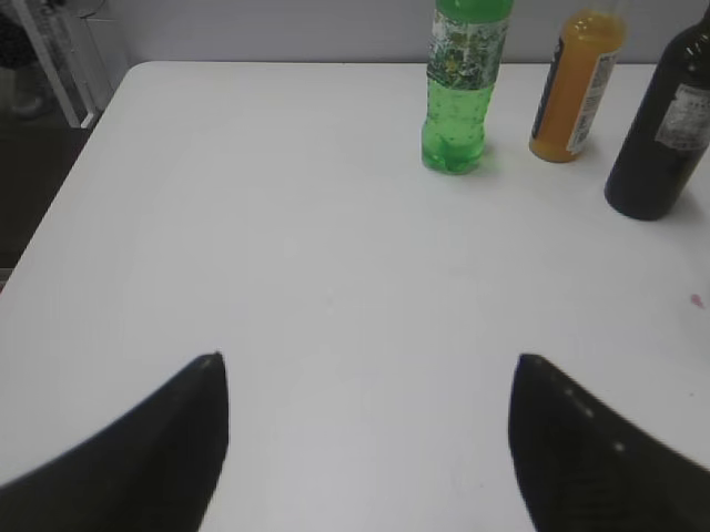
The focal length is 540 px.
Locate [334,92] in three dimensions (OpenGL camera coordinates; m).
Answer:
(-0.025, 0.166, -0.572)

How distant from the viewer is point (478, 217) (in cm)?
44.5

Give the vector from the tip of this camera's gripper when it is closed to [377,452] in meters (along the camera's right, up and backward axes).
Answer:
(0.009, -0.083, -0.193)

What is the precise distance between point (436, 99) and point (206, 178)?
0.208 metres

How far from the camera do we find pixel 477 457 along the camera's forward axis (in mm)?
311

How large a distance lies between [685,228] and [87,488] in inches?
18.62

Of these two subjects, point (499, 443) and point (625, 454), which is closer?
point (625, 454)

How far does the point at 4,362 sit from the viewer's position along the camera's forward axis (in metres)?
0.351

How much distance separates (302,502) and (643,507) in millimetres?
258

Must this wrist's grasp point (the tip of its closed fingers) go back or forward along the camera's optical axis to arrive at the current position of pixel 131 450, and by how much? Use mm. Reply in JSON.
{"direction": "back", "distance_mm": 40}

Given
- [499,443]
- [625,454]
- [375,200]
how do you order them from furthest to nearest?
[375,200] → [499,443] → [625,454]

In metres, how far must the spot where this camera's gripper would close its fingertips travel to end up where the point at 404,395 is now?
0.226

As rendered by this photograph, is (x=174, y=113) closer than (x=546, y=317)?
No

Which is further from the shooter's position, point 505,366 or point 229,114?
point 229,114

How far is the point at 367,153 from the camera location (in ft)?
1.648

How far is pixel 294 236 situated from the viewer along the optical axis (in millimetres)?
430

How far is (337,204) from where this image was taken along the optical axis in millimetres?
455

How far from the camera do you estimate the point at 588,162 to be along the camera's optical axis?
1.624ft

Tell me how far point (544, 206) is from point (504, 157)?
6.9 cm

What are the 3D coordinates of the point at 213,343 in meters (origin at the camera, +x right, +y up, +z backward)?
(-0.096, -0.062, -0.363)

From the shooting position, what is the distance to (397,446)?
0.315 meters

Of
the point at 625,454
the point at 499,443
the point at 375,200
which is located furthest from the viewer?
the point at 375,200

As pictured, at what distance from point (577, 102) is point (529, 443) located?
406mm

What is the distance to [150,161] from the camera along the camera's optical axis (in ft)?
1.618

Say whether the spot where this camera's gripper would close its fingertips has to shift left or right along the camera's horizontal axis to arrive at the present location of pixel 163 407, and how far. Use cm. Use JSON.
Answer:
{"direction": "left", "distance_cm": 3.5}

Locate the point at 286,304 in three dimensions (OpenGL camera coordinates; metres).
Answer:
(-0.051, -0.038, -0.384)

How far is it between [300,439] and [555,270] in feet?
0.728
